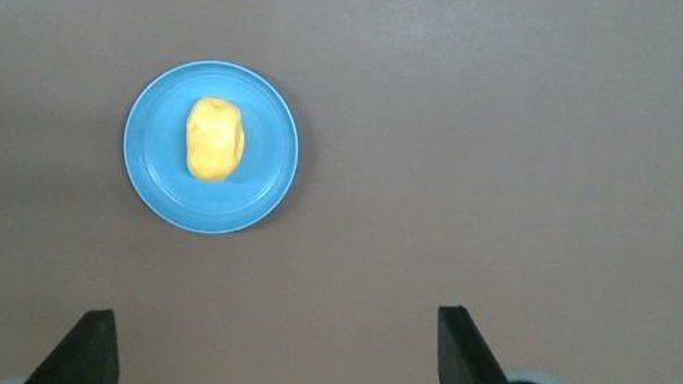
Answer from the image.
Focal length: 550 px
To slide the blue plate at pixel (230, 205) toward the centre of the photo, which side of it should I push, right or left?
left
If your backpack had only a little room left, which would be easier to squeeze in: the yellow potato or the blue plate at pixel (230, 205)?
the yellow potato
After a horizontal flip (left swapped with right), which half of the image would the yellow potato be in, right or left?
right
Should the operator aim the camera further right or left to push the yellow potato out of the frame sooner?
right
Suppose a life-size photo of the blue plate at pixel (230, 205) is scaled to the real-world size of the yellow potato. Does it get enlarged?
no
